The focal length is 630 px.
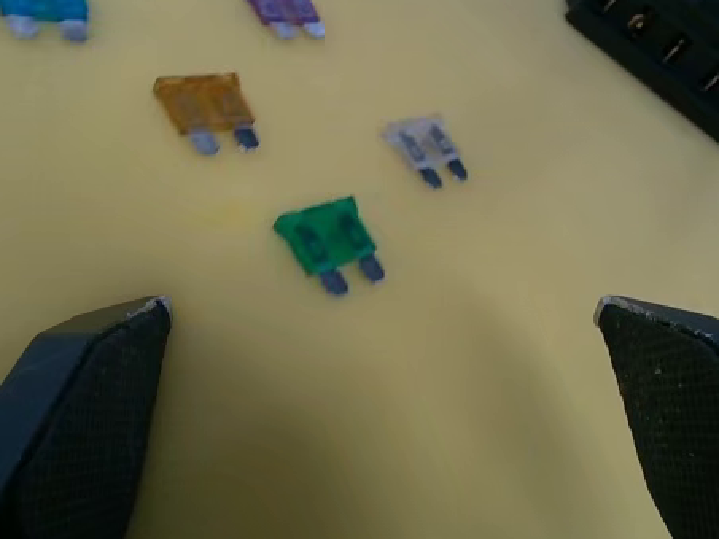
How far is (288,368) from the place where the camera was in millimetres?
104

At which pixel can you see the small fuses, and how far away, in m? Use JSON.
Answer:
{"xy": [328, 231], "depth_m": 0.127}

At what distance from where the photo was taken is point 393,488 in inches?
3.94

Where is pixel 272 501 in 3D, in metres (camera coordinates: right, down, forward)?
(-0.013, 0.035, 0.095)

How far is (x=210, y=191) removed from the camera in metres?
0.116

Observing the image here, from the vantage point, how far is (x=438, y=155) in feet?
0.500

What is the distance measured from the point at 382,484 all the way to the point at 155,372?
3.9 centimetres

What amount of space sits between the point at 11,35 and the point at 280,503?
0.331 feet

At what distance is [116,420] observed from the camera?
75 mm

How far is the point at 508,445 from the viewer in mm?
111

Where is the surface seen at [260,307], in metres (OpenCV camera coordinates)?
(-0.017, 0.007, 0.108)

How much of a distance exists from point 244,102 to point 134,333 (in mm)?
68

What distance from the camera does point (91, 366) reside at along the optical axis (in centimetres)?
6.8

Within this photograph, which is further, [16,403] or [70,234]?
[70,234]

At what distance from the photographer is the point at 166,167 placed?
4.50 inches

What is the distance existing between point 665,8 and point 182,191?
19.7 cm

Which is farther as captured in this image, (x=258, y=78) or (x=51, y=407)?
(x=258, y=78)

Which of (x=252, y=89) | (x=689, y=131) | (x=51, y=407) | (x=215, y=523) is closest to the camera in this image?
(x=51, y=407)
